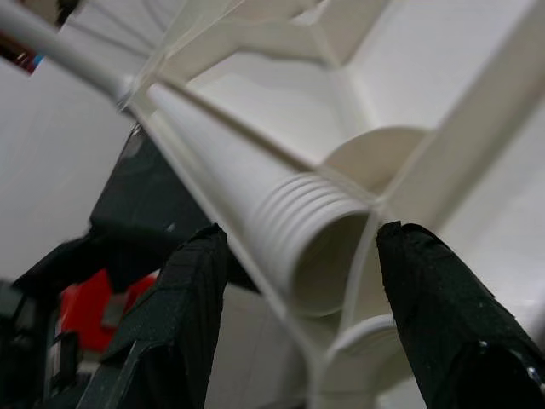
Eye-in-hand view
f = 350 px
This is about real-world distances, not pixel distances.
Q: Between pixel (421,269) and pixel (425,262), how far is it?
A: 0.2 centimeters
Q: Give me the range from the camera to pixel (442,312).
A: 6.5 centimeters
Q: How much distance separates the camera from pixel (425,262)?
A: 7.4 centimeters
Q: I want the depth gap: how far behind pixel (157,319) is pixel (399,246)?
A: 2.2 centimeters
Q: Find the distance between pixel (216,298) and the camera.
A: 8.6 centimeters
